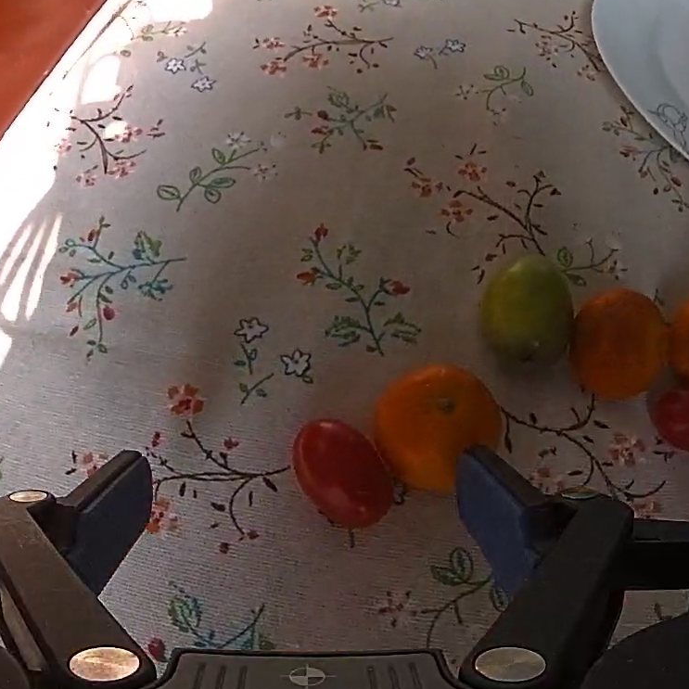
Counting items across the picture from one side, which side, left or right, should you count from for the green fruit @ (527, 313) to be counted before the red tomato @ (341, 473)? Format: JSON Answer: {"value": "right"}
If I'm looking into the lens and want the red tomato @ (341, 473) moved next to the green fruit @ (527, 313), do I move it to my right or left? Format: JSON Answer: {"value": "left"}
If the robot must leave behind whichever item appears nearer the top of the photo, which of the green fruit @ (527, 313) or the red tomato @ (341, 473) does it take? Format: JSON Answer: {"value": "the red tomato"}
